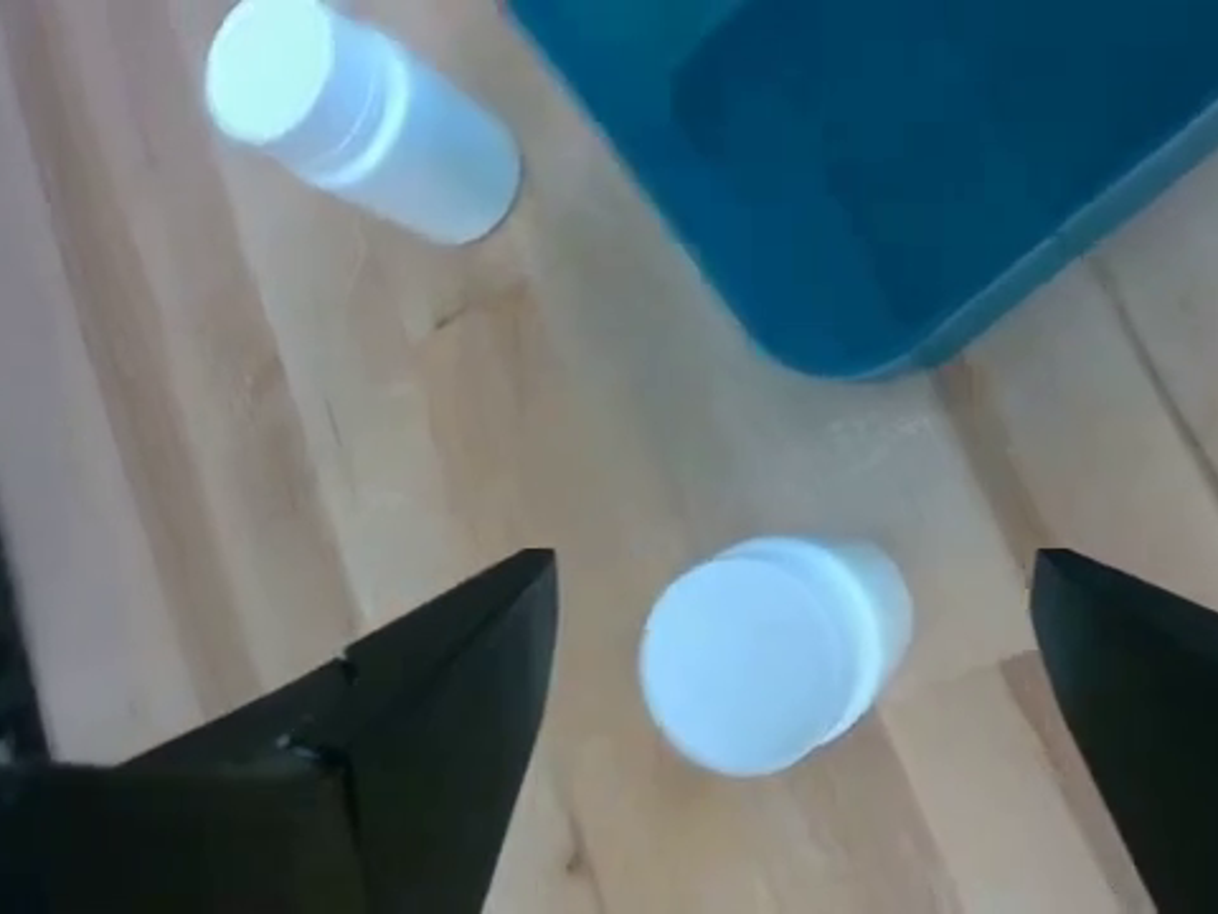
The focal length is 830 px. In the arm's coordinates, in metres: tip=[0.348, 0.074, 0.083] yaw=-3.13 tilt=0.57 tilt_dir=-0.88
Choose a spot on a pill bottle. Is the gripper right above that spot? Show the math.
Pill bottle: at (767, 646)
Where the gripper would land: (927, 559)
Offset right in the image ~ -0.015 m
Offset up in the image ~ -0.011 m
Image right, in the arm's axes = (cos(yaw), sin(yaw)) = (cos(-3.13), sin(-3.13)) = (-1.000, -0.012)
Image up, in the arm's axes = (-sin(yaw), cos(yaw)) = (0.012, -1.000)
Move = offset right * image right + offset up * image up = -0.015 * (-1.000, -0.012) + (-0.011) * (0.012, -1.000) = (0.015, 0.011) m
Goal = tip + move = (0.348, 0.074) + (0.015, 0.011) = (0.363, 0.085) m
Distance to move = sqrt(0.015**2 + 0.011**2) = 0.019 m
Lined up (within 0.02 m)? 0.019 < 0.02, so yes
